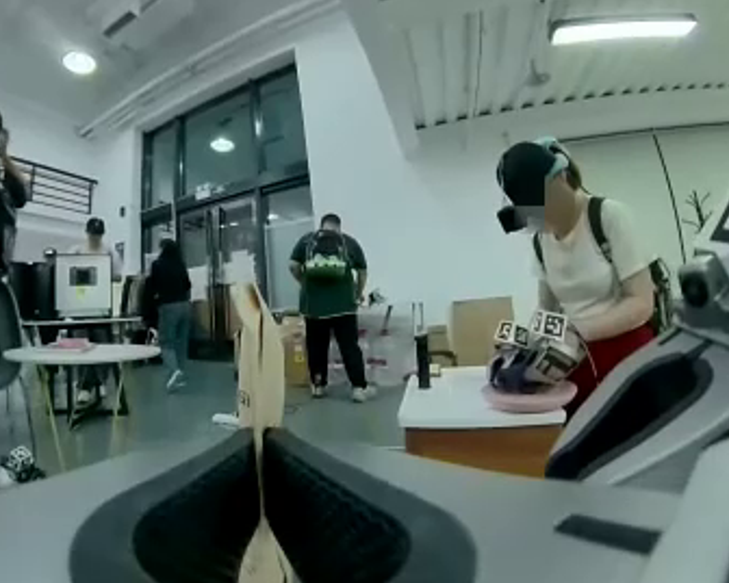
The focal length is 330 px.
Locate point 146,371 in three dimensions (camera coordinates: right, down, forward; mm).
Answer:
(-2642, 1079, 3409)

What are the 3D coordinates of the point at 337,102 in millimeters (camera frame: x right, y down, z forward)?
(-217, -2304, 3692)

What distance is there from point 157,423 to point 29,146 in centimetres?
558.3

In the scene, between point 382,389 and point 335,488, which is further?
point 382,389

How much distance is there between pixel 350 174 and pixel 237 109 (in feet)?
7.909

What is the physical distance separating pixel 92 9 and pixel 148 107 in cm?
191.6

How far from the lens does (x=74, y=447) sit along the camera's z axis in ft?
4.114

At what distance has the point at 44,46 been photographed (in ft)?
8.960

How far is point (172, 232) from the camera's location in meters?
4.539

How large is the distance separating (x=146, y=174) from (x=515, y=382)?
239.53 inches

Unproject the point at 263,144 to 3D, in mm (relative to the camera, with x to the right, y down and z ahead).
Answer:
(-1368, -2171, 4320)

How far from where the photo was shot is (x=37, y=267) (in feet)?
5.610

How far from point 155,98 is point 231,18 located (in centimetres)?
186.5

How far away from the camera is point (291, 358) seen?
3195mm

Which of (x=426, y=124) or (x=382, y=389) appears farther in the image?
(x=426, y=124)

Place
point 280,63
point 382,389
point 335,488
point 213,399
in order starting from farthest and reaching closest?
point 280,63, point 382,389, point 213,399, point 335,488

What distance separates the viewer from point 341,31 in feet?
11.866

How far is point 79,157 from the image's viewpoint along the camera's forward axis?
4212mm

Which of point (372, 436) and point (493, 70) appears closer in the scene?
point (372, 436)

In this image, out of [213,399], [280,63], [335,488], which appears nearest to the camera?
[335,488]

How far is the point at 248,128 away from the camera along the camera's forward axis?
14.312 feet

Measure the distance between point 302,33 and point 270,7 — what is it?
25.07 inches

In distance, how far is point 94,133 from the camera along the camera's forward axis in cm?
431.7
